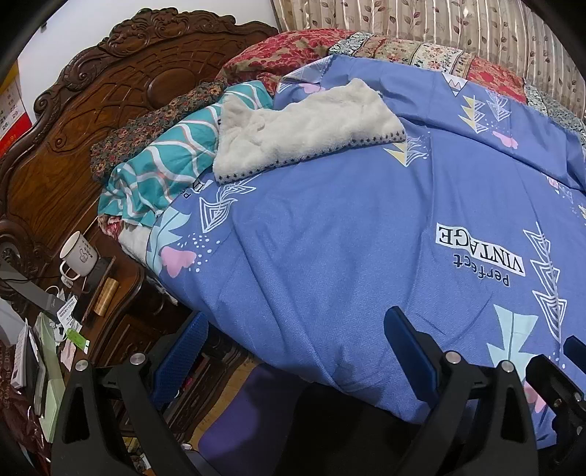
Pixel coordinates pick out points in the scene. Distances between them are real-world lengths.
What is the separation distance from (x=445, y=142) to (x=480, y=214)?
0.740ft

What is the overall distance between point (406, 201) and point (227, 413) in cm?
80.0

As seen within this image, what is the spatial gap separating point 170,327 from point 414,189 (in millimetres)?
573

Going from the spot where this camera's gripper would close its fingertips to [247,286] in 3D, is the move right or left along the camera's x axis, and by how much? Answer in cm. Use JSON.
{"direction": "left", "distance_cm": 5.8}

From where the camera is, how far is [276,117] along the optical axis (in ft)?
1.665

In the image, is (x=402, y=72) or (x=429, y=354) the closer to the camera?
(x=429, y=354)

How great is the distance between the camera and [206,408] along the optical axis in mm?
604

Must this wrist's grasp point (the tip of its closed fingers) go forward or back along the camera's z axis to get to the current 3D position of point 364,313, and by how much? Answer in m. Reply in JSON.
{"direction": "forward", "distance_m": 0.086}

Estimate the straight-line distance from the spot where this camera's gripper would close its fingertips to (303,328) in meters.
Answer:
0.111

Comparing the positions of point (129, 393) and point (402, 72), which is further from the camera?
point (402, 72)

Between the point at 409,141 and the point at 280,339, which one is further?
the point at 409,141

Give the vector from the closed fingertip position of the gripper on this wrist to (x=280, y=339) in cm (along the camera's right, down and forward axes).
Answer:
(-1.5, 6.4, 10.5)

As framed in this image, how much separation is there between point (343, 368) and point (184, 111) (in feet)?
2.035

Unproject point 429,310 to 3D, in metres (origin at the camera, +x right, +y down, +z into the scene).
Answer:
(0.140, 0.063, 0.197)

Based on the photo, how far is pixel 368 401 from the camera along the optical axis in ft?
0.593

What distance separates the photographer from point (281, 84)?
0.585 metres

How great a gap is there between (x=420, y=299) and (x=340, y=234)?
0.438 ft

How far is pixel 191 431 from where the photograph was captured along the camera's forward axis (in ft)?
1.809

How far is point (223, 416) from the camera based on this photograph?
1.946 feet

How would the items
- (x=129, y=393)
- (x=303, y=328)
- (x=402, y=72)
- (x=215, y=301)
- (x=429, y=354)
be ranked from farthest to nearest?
1. (x=402, y=72)
2. (x=215, y=301)
3. (x=303, y=328)
4. (x=429, y=354)
5. (x=129, y=393)

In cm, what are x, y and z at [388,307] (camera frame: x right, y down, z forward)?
(9.6, 5.9, 21.2)

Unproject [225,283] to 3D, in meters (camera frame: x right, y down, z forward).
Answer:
(-0.090, 0.044, 0.286)

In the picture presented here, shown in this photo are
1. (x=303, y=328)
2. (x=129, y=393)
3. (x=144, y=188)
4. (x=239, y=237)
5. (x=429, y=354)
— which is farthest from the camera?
(x=144, y=188)

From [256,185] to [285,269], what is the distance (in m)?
0.201

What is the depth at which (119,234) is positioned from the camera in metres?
0.441

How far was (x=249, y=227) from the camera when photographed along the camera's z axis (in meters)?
0.324

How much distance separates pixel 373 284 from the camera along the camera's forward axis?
235 mm
